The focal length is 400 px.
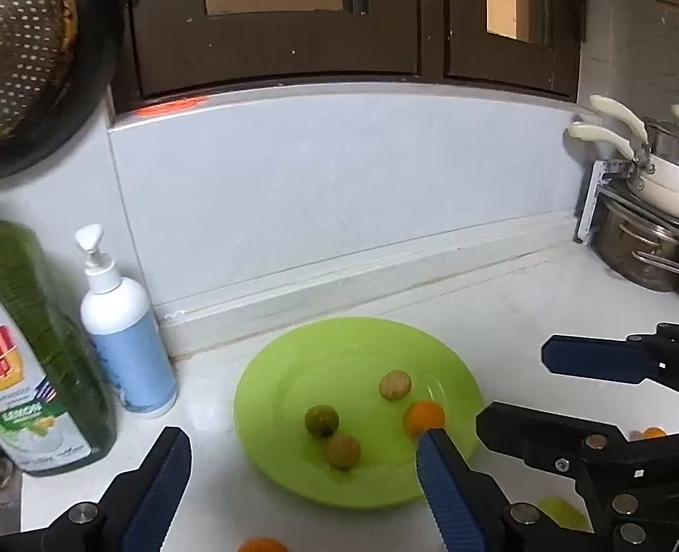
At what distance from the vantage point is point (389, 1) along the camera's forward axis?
41.0 cm

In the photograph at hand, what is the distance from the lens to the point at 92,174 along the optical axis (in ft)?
0.965

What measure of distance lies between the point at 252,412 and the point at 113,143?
0.264 metres

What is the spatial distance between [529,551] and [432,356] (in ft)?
1.113

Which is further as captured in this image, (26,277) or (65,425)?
(65,425)

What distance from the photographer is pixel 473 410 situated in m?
0.328

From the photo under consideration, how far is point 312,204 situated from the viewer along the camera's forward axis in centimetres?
42.0

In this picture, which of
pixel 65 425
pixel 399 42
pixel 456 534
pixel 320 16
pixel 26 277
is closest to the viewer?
pixel 456 534

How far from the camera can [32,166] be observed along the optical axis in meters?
0.259

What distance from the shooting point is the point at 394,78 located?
465 millimetres

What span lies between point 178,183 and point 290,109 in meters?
0.125

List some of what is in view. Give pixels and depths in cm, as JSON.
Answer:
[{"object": "small orange", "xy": [425, 417], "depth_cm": 30.7}]

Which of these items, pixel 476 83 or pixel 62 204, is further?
pixel 476 83

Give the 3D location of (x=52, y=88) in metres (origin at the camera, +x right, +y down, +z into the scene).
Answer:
(-0.201, -0.146, 0.214)

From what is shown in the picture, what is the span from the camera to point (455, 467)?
0.090m

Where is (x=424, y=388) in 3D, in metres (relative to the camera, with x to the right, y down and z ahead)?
(0.082, 0.105, 0.367)

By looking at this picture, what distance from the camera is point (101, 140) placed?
0.286 meters

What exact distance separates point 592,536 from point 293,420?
0.297 metres
